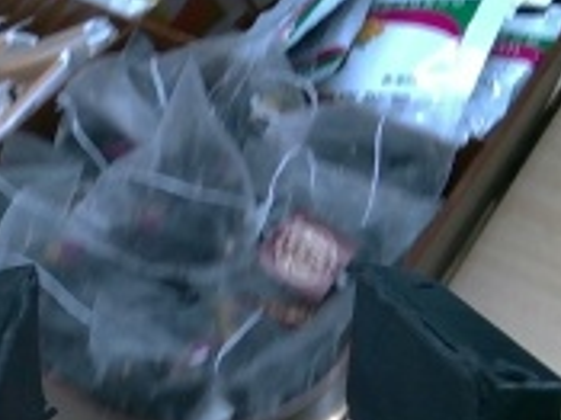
I want to know how far the surface at <190, 126> is from the surface at <293, 17>. 9 centimetres
I want to know how far the surface at <520, 190> is from the surface at <392, 200>. 9 centimetres
I want to know how far the surface at <84, 328> is from the surface at <511, 235>. 16 centimetres
how far away is the surface at <392, 200> from the camera in this shot 20 centimetres
Which one is less deep in the scene, the surface at <84, 328> or the surface at <520, 190>? The surface at <84, 328>
At what distance from the camera does the surface at <293, 17> appear? 26 centimetres
